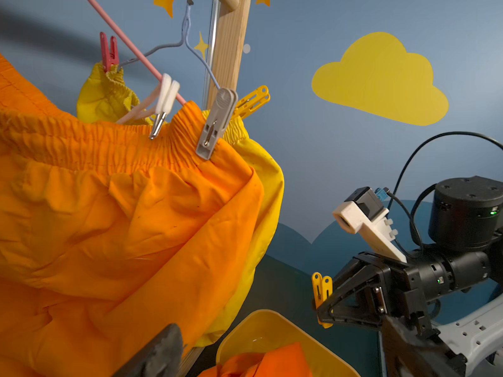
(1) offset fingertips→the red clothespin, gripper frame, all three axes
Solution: left by 25.2 centimetres, then up by 13.2 centimetres, then forward by 30.9 centimetres
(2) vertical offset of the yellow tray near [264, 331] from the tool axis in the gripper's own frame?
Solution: down by 33.6 centimetres
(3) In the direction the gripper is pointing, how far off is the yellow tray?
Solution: 22.2 centimetres
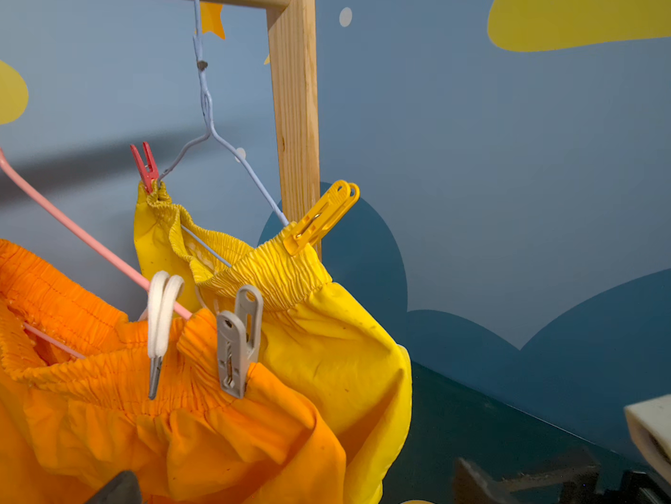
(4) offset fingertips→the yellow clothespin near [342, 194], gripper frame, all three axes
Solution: right by 2.9 centimetres, then up by 5.0 centimetres, then forward by 13.2 centimetres
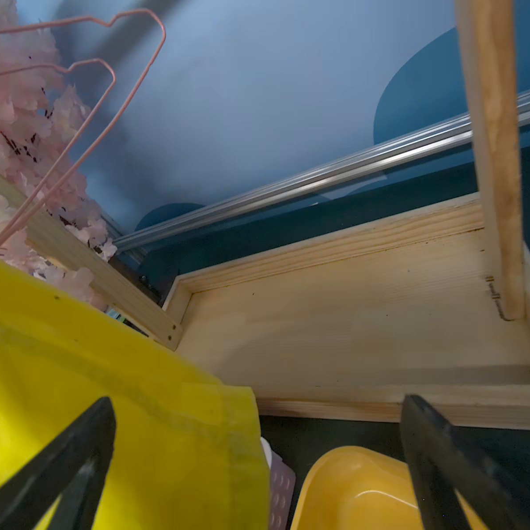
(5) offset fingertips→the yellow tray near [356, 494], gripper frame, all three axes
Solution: right by 9.9 centimetres, then down by 23.9 centimetres, then forward by 9.6 centimetres
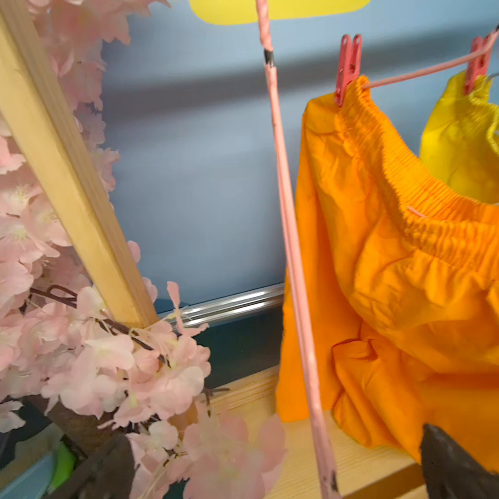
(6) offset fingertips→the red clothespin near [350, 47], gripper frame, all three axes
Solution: right by 7.0 centimetres, then up by 12.2 centimetres, then forward by 27.6 centimetres
